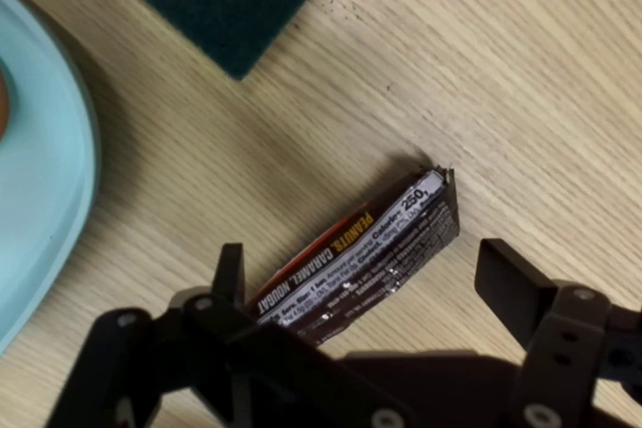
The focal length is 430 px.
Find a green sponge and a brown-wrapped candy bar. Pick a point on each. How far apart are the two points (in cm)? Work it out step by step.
Green sponge: at (231, 27), depth ≈ 14.8 cm
Brown-wrapped candy bar: at (366, 256), depth ≈ 16.2 cm
Gap in the image plane ≈ 9.3 cm
Depth gap = 16.2 − 14.8 = 1.4 cm
Straight-line distance = √(gap in the image plane² + depth gap²) = √(9.3² + 1.4²) = 9.4 cm
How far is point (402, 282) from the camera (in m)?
0.164
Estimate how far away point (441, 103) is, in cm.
17.2
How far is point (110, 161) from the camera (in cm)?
18.1
